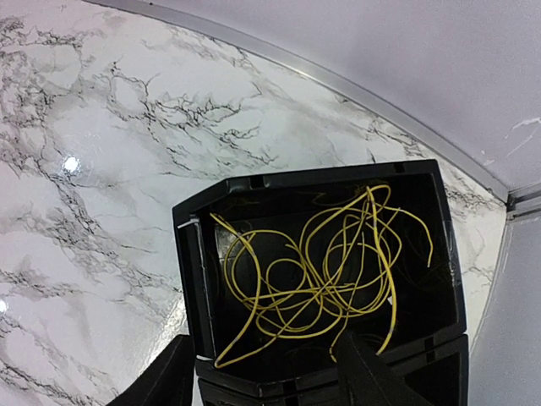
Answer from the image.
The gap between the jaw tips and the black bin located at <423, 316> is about 142 millimeters.
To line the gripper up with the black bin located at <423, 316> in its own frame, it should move 113 millimeters right and 63 millimeters down.
